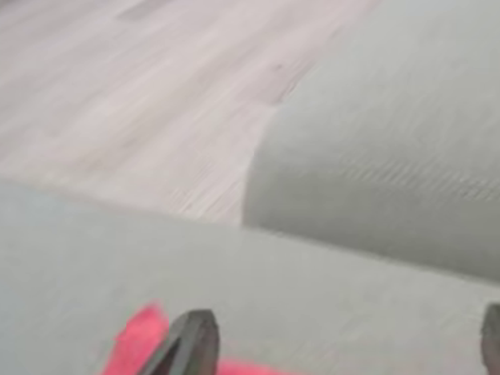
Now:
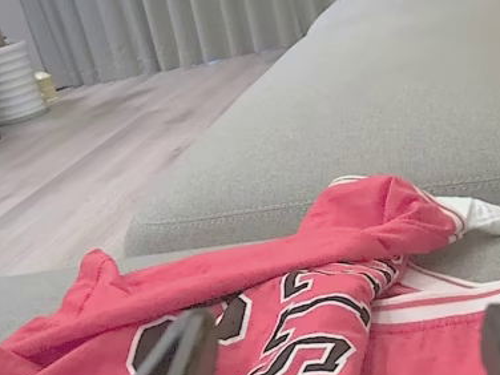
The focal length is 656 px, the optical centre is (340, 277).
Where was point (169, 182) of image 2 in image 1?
[335, 84]
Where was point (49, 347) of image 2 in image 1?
out of view
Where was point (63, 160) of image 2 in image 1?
out of view
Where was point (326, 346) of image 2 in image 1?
out of view
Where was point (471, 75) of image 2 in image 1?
out of view
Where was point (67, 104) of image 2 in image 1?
out of view
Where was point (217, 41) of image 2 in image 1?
out of view
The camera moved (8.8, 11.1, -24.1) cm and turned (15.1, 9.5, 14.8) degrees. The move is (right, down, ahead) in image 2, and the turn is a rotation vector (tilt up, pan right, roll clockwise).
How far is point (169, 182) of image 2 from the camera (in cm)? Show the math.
Match in image 1: (335, 84)
Lens distortion: small
Corrected for the turn = (335, 84) rotated by (-15.1, -9.5, -14.8) degrees = (202, 280)
Shift in y = 280 − 182 = 98 px
Pixels from centre = 280 − 277 = 3 px
Depth = (focal length × move down − pixels from centre × move ahead) ÷ shift = (656 × 11.1 − 3 × (-24.1)) ÷ 98 = (7281.6 − (-72.3)) ÷ 98 = 7353.9 ÷ 98 = 75.0 cm
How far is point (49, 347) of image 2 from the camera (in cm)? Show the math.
Match in image 1: out of view, so can't triangulate
Depth ≈ 34.8 cm
